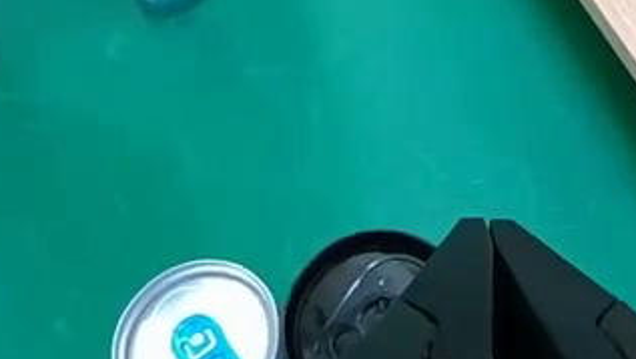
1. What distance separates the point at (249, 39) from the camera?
44.6 centimetres
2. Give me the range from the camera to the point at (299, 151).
40.0 centimetres
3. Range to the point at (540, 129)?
38.3 centimetres
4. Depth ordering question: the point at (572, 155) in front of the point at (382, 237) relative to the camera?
No
